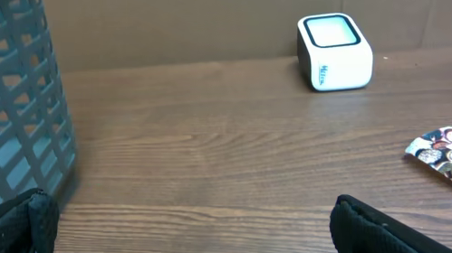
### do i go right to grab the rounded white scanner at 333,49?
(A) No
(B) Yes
B

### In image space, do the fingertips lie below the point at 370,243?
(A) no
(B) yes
A

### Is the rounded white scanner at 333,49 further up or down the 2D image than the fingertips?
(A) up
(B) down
A

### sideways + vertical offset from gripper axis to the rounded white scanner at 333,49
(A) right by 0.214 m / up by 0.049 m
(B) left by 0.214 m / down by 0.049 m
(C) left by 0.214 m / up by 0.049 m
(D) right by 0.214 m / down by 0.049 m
D

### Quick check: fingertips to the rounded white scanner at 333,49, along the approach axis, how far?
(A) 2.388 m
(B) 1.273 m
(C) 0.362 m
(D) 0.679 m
C

